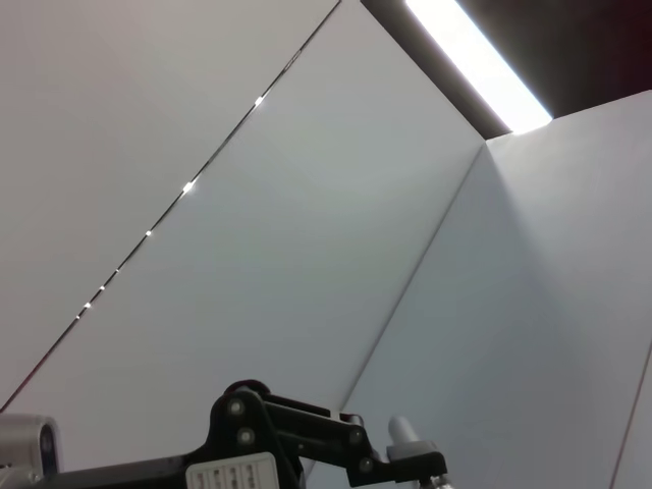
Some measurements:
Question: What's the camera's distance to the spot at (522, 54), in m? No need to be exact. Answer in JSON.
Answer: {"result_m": 2.70}

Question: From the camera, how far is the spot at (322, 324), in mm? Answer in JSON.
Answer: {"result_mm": 877}

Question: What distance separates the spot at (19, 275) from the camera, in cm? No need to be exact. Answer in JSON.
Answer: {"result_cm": 66}

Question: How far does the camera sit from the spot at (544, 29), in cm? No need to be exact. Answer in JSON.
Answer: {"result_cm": 261}

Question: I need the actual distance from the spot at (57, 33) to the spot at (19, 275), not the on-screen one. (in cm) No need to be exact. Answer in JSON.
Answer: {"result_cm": 29}

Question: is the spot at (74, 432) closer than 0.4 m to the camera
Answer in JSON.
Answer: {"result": false}

